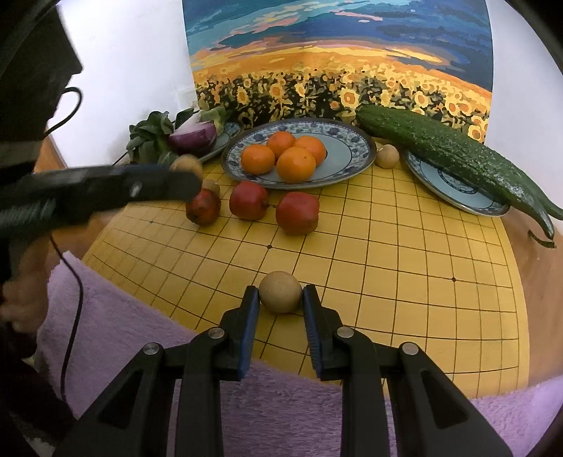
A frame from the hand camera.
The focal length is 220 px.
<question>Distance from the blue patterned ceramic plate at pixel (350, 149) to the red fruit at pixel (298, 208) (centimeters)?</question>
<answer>13.6 centimeters</answer>
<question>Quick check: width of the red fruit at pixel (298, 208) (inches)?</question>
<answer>1.2 inches</answer>
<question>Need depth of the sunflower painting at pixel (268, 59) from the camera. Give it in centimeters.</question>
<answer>24.3 centimeters</answer>
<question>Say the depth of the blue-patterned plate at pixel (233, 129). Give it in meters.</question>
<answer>0.317 meters</answer>
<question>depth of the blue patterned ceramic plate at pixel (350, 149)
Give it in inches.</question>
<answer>9.0 inches</answer>
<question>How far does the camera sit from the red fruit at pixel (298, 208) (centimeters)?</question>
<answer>14.5 centimeters</answer>
